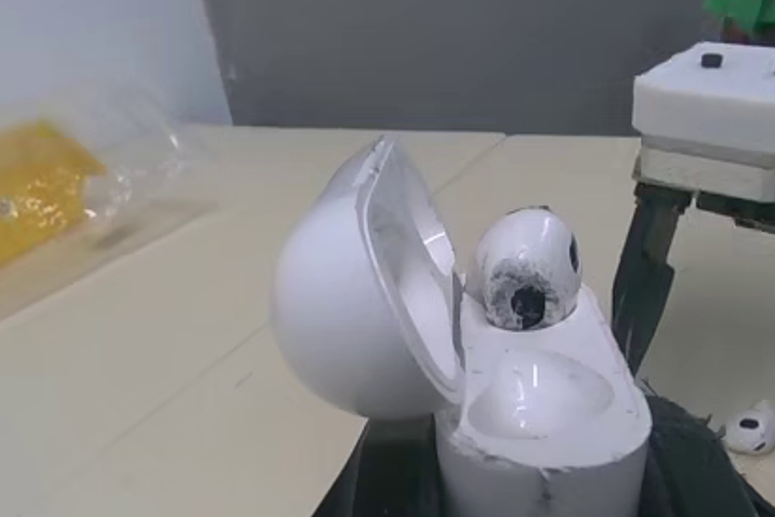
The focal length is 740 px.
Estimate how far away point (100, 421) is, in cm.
31.1
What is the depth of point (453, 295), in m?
0.080
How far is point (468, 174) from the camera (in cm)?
57.5
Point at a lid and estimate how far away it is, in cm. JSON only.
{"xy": [366, 329], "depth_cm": 6.5}
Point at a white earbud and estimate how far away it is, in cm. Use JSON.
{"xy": [751, 433], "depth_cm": 24.6}
